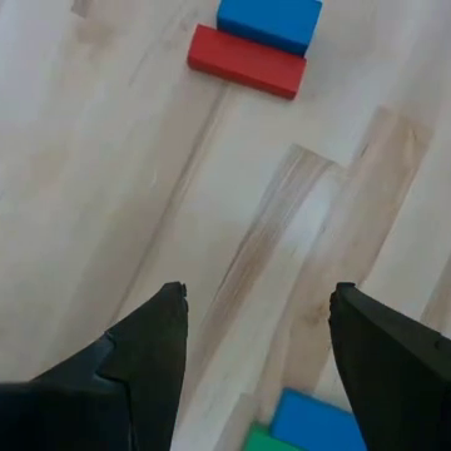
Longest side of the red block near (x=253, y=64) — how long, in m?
Roughly 0.074 meters.
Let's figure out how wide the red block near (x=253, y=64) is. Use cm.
2.6 centimeters wide.
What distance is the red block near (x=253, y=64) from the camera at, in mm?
Its depth is about 260 millimeters.
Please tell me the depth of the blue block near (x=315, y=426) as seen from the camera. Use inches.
It's about 10.1 inches away.
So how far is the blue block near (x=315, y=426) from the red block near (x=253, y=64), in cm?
They're about 23.5 centimeters apart.
